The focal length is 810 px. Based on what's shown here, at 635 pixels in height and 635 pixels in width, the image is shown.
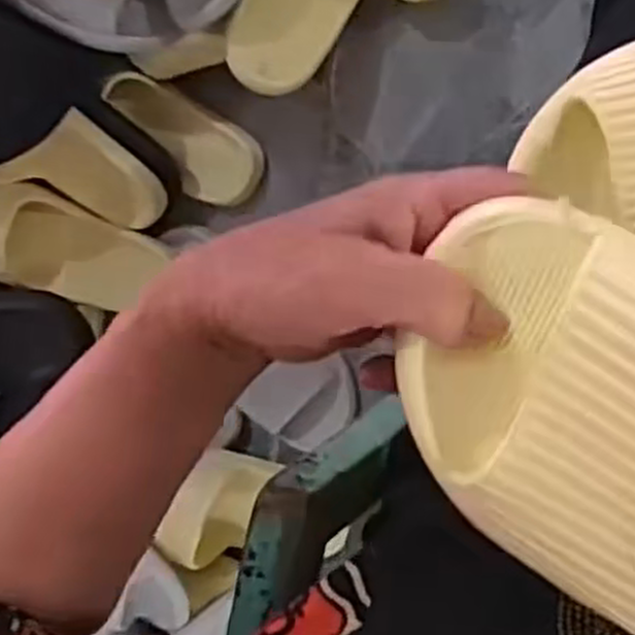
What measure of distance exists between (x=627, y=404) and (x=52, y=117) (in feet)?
2.286

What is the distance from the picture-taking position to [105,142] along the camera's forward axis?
0.805 meters

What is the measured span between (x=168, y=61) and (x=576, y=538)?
2.258ft

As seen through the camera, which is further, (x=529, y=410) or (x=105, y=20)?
(x=105, y=20)

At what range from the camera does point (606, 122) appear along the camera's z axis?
0.305 m

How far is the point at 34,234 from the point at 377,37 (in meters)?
0.392

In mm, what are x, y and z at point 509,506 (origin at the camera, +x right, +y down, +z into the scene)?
(58, 56, 239)

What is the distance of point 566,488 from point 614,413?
0.028 meters

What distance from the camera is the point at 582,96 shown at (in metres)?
0.314

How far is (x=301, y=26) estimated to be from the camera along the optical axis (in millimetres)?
745

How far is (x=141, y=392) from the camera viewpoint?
0.983ft

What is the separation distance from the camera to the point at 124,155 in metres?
0.819

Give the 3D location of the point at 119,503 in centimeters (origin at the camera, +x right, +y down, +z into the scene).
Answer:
(-7.3, 7.0, 32.8)

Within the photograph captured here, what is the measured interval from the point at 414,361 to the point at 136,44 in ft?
1.937

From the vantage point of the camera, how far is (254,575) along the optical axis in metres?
0.340

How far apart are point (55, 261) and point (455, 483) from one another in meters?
0.693

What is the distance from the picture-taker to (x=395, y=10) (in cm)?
80.4

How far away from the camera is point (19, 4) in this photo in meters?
0.741

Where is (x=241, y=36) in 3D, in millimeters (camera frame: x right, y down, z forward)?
(-66, -252, 726)
